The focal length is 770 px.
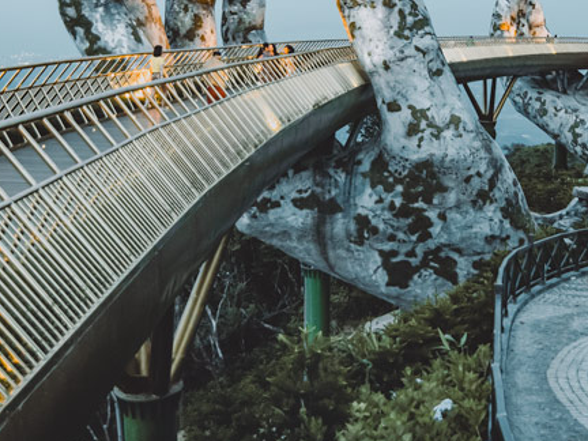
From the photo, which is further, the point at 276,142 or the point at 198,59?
the point at 198,59

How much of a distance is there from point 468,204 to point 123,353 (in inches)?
542

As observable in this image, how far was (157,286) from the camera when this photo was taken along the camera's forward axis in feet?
26.2

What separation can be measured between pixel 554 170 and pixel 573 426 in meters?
29.2

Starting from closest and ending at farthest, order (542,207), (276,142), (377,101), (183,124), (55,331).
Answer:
(55,331) → (183,124) → (276,142) → (377,101) → (542,207)

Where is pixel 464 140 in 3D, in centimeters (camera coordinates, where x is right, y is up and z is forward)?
(440, 205, 1946)

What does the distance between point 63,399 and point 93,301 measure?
0.88m

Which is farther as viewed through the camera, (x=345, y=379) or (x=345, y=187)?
(x=345, y=187)

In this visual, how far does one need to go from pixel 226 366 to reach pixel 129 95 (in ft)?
59.5

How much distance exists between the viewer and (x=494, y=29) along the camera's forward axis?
41867 millimetres

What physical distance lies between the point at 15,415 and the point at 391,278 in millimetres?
15868

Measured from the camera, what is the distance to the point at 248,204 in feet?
41.6

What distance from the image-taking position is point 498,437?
523cm

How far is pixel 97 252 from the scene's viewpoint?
264 inches

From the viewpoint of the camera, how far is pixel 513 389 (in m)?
8.43

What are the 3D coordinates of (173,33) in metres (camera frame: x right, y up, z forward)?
(-4.31, 6.74, 27.41)

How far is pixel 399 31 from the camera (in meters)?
20.3

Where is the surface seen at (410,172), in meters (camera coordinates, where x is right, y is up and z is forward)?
(3.01, 1.25, 19.62)

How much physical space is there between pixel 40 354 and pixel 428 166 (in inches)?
601

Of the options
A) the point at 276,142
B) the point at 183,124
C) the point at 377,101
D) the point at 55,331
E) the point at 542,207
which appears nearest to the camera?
the point at 55,331

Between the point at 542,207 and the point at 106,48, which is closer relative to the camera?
the point at 106,48

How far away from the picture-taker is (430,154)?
64.0ft

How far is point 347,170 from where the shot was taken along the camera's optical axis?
67.8ft
